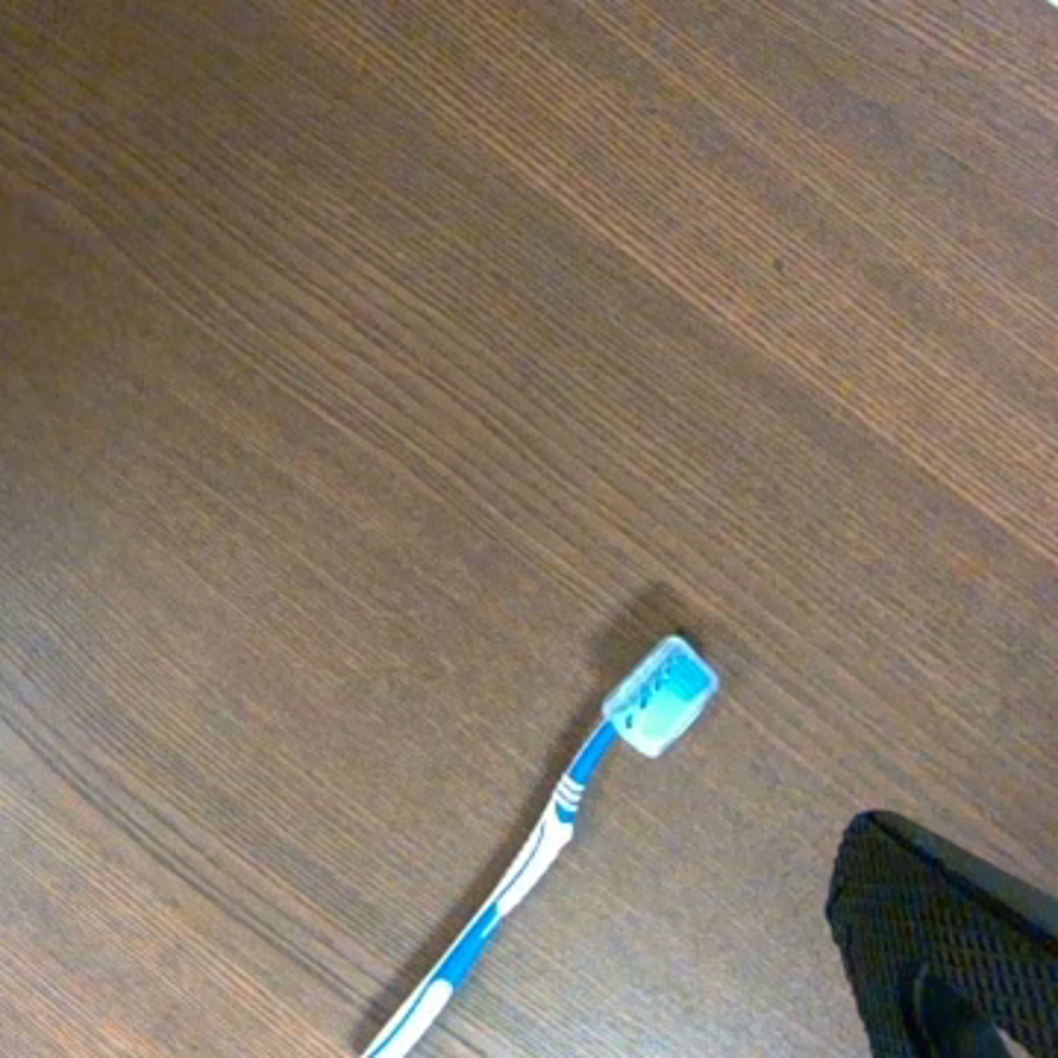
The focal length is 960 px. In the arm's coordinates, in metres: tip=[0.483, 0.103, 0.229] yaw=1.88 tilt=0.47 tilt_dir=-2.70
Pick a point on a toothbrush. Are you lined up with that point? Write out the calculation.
Toothbrush: at (659, 700)
Spot straight below the gripper: (436, 637)
Gap right in the picture: about 0.075 m
Gap up in the picture: about -0.020 m
Picture right, in the arm's axes = (cos(yaw), sin(yaw)) = (cos(1.88), sin(1.88)) = (-0.304, 0.953)
Picture up, in the arm's axes = (-sin(yaw), cos(yaw)) = (-0.953, -0.304)
Move = gap right * picture right + gap up * picture up = 0.075 * (-0.304, 0.953) + (-0.020) * (-0.953, -0.304) = (-0.004, 0.078) m
Target = tip + move = (0.483, 0.103) + (-0.004, 0.078) = (0.479, 0.181) m
Distance to move = sqrt((-0.004)^2 + 0.078^2) = 0.078 m
Lined up (within 0.02 m)? 0.078 >= 0.02, so no
